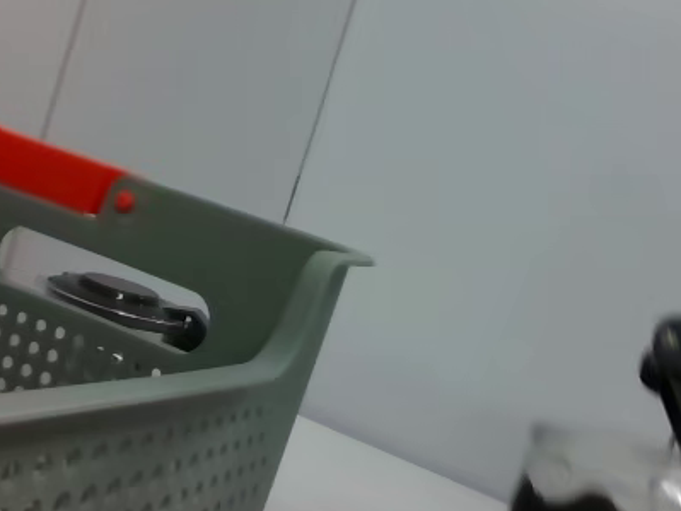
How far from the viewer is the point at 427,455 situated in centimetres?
92.0

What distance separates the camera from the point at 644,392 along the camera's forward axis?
0.857 m

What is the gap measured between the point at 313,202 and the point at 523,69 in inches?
8.90

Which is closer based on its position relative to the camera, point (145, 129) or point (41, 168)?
point (41, 168)

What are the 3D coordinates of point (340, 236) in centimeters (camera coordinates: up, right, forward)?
(1.7, 0.0, 96.5)

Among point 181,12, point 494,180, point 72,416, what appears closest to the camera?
point 72,416

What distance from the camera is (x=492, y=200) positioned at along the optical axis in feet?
2.998

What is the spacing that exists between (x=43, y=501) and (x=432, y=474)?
70.0 cm

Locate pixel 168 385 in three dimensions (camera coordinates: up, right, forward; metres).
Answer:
(-0.031, -0.042, 0.251)

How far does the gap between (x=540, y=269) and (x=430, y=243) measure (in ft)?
0.327

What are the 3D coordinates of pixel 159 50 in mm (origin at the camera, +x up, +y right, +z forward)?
(157, -139, 794)

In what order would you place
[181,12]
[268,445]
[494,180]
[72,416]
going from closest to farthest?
[72,416] → [268,445] → [181,12] → [494,180]

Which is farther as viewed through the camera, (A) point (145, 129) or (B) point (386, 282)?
(B) point (386, 282)

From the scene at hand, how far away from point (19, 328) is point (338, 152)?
0.555m

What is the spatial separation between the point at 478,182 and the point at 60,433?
2.397ft

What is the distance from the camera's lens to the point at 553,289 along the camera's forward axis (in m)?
0.890

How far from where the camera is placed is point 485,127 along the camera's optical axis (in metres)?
0.920

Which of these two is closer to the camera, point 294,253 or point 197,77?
point 294,253

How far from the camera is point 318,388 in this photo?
964 millimetres

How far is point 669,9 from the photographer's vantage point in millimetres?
868

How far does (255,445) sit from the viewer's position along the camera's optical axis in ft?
1.105

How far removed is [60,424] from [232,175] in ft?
2.506

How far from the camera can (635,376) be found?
86.1 centimetres
